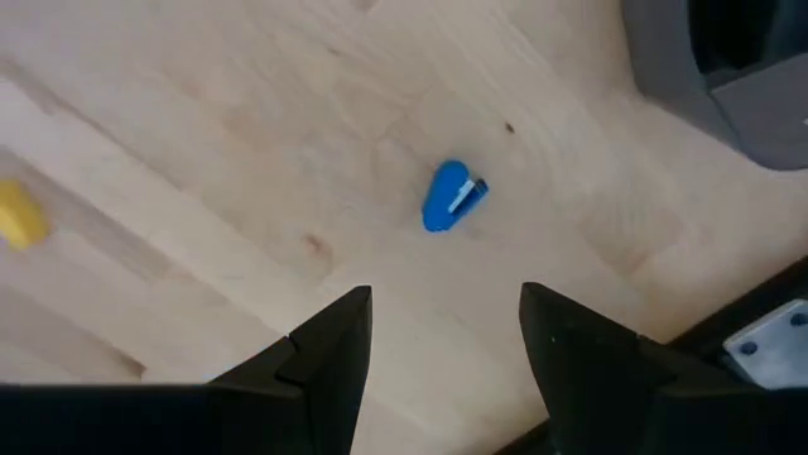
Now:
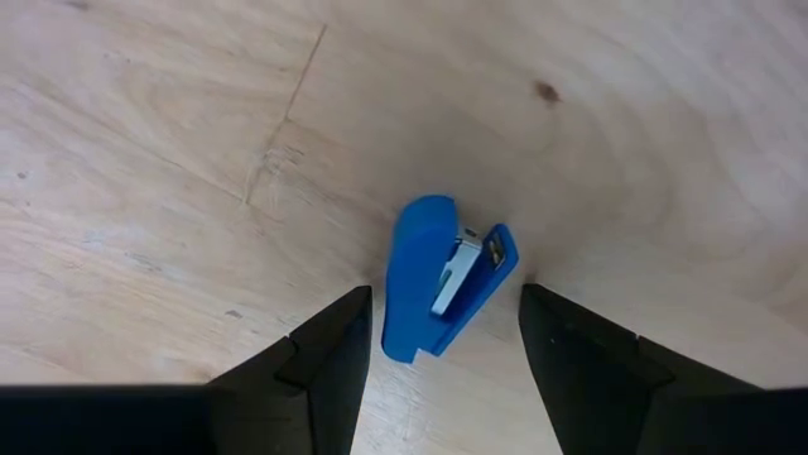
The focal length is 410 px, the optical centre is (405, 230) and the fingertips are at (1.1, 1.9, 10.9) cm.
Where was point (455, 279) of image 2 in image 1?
[461, 196]
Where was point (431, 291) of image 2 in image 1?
[449, 200]
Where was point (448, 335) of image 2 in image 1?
[453, 222]
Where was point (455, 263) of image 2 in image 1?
[463, 189]
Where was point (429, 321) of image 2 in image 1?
[446, 215]
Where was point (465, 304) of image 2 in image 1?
[464, 204]
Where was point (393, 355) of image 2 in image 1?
[427, 224]
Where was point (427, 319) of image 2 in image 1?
[445, 213]
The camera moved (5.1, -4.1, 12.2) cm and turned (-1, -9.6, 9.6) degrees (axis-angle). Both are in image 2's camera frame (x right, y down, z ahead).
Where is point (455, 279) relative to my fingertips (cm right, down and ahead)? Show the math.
Match in image 1: (461, 196)
Lens distortion: small
Corrected for the turn = (461, 196) rotated by (1, 9.6, -9.6) degrees = (526, 172)
Parallax in y = 172 - 279 = -107 px
Pixels from centre = 172 - 230 = -58 px
Depth = (focal length × move down - pixels from centre × move ahead) / parallax = (410 × (-4.1) - (-58) × 12.2) / (-107) = (-1681 - (-707.6)) / (-107) = -973.4 / (-107) = 9.1 cm
Right of the camera = (x - centre x) × depth / focal length = (455 - 405) × 9.1 / 410 = 1.1 cm
Down from the camera = (y - centre y) × depth / focal length = (279 - 230) × 9.1 / 410 = 1.1 cm
From the fingertips = (right, down, depth) - fingertips = (1.1, 1.1, 9.1) - (1.1, 1.9, 10.9) = (0.0, -0.8, -1.8) cm
Between the fingers? maybe
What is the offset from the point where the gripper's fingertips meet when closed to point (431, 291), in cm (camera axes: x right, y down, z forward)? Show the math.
Match in image 1: (449, 200)
Lens distortion: small
Corrected for the turn = (449, 200) rotated by (1, 9.6, -9.6) degrees = (514, 179)
Parallax in y = 179 - 291 = -112 px
Pixels from centre = 179 - 230 = -51 px
Depth = (focal length × move down - pixels from centre × move ahead) / parallax = (410 × (-4.1) - (-51) × 12.2) / (-112) = (-1681 - (-622.2)) / (-112) = -1058.8 / (-112) = 9.5 cm
Right of the camera = (x - centre x) × depth / focal length = (431 - 405) × 9.5 / 410 = 0.6 cm
Down from the camera = (y - centre y) × depth / focal length = (291 - 230) × 9.5 / 410 = 1.4 cm
From the fingertips = (right, down, depth) - fingertips = (0.6, 1.4, 9.5) - (1.1, 1.9, 10.9) = (-0.5, -0.5, -1.4) cm
Between the fingers? yes
